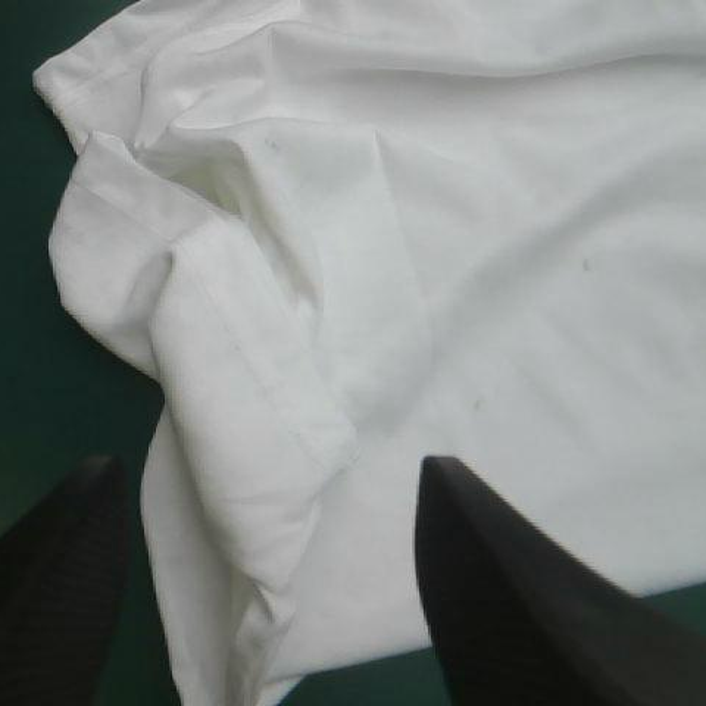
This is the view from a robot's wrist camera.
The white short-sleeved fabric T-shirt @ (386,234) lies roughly 210 mm from the fingertips.
